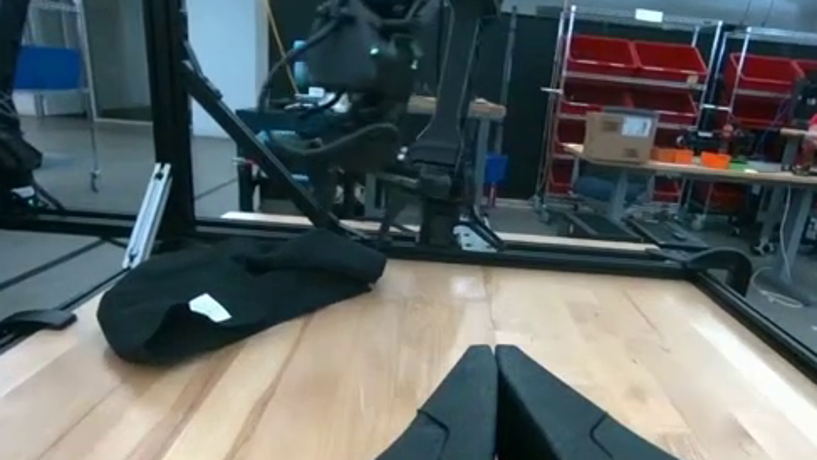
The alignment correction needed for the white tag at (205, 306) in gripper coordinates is 231 mm to the left and 145 mm down.
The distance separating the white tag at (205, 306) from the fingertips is 448 mm.
